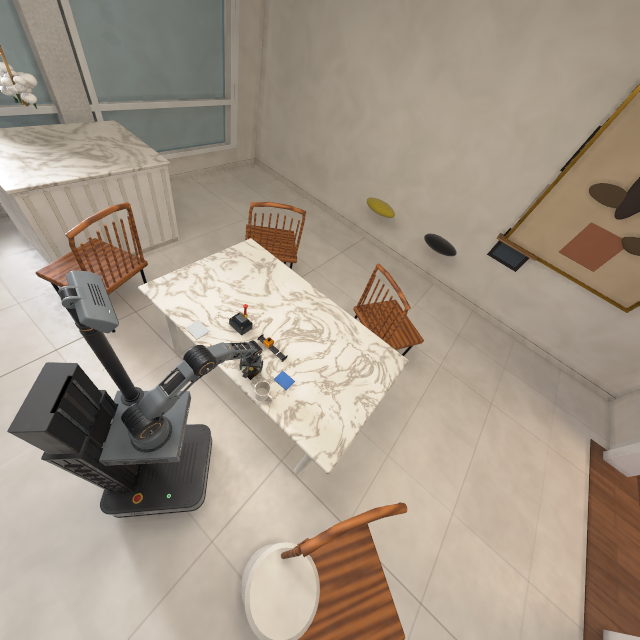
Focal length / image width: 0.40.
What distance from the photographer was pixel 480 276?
3.464 m

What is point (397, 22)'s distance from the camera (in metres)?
2.738

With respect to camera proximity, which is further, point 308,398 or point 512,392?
point 512,392

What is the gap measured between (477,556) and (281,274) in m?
2.453

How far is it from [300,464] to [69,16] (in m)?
3.917

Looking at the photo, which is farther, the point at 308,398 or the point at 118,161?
the point at 118,161

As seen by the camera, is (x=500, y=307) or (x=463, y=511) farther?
(x=500, y=307)

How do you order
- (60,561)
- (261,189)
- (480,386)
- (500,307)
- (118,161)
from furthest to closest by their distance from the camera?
1. (261,189)
2. (500,307)
3. (480,386)
4. (118,161)
5. (60,561)

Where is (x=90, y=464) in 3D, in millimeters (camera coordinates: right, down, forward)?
(-872, 549, 1070)

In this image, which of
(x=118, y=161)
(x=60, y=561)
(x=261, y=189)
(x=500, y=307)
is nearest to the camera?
(x=60, y=561)

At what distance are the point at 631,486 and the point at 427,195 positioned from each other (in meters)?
3.517

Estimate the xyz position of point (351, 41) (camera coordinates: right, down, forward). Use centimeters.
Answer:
(34.1, -301.7, 305.0)

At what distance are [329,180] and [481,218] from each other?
210.7 cm

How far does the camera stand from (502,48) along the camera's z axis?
240.4cm

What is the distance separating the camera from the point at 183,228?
3.326 meters

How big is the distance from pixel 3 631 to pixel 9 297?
2.184 metres

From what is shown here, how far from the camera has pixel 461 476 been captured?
2.295 m

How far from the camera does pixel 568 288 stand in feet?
9.763

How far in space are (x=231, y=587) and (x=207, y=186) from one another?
14.139 ft

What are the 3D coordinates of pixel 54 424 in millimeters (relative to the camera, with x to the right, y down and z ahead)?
(-801, 315, 850)

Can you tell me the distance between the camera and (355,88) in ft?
10.693

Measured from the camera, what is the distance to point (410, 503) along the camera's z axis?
6.811ft

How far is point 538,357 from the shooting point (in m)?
3.453
